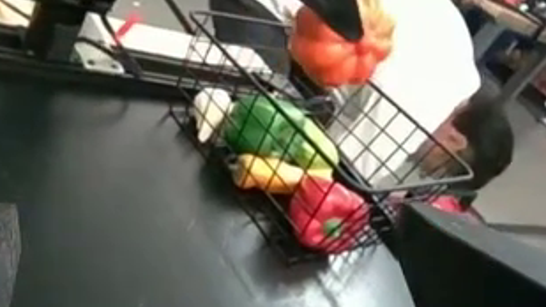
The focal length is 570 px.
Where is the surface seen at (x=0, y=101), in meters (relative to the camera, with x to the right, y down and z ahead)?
(-0.263, -0.050, 0.521)

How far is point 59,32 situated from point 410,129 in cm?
42.2

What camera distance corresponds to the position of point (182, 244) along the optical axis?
1.666 ft

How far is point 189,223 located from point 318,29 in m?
0.220

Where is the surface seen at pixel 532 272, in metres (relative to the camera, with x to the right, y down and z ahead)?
(0.034, 0.016, 0.084)

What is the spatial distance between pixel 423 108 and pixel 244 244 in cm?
29.1

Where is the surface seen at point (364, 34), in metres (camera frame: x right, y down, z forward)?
(0.064, -0.087, 0.434)

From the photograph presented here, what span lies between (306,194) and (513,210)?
2.870 meters

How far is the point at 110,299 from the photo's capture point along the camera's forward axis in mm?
417

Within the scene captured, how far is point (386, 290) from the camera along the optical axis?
0.623 m

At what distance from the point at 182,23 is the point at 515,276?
3029 millimetres

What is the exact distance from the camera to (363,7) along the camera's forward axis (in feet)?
1.428

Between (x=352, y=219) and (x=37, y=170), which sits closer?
(x=37, y=170)

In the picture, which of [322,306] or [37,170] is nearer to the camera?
[37,170]

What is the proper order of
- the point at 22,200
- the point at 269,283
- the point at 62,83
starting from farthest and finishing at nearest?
the point at 62,83, the point at 269,283, the point at 22,200

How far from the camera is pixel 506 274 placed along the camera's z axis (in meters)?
0.086

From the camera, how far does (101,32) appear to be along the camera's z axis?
667mm

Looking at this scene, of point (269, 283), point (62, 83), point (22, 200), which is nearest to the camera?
point (22, 200)

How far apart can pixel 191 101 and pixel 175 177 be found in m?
0.152

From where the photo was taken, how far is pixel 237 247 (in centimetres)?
54.6

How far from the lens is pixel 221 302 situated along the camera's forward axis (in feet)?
1.568

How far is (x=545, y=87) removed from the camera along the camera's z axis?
4.626m

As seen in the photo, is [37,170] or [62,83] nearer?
[37,170]
